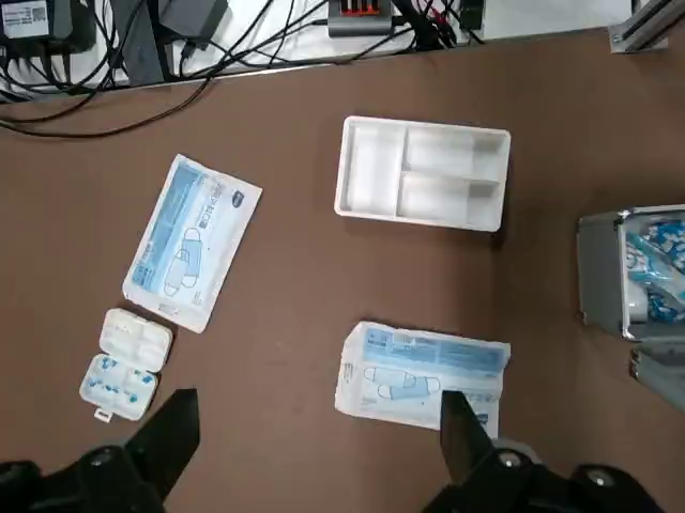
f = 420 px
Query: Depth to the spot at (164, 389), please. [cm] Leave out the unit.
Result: 65.8
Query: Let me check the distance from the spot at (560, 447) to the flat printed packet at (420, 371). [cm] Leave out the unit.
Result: 23.7
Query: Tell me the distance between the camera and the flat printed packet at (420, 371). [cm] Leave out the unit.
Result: 61.0
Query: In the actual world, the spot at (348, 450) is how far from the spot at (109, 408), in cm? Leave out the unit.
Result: 38.3
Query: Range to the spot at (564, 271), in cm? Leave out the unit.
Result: 60.4
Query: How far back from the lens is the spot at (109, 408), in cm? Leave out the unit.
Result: 65.4
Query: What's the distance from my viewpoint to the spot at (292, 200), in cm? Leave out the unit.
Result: 63.8
